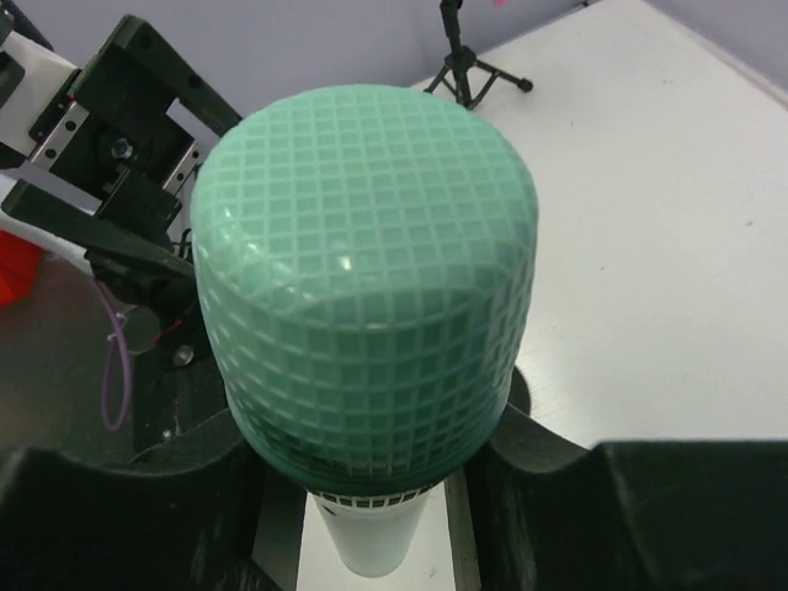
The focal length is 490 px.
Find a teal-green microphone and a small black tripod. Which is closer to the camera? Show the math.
Teal-green microphone: at (365, 216), depth: about 5.8 cm
Small black tripod: at (461, 60), depth: about 61.6 cm
Depths: 5.8 < 61.6
Closer: teal-green microphone
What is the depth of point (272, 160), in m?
0.064
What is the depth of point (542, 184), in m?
0.593
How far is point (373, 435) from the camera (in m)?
0.066
